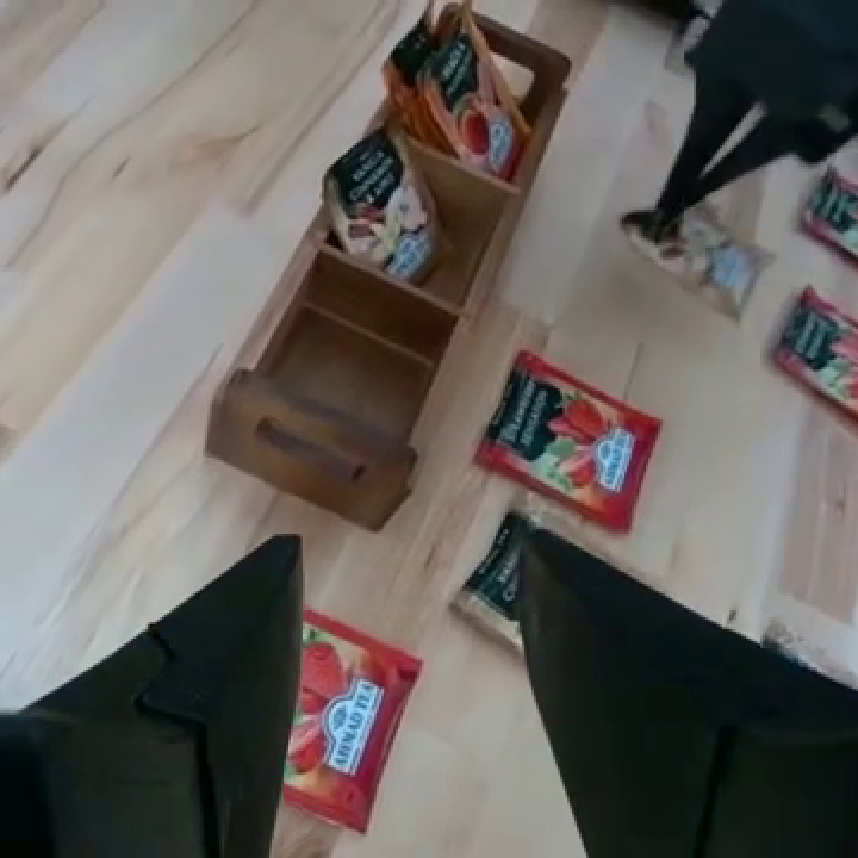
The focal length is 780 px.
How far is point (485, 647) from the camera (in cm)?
30.5
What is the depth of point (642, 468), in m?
0.35
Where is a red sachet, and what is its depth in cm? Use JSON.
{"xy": [358, 675], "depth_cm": 28.7}
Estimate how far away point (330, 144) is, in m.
0.40
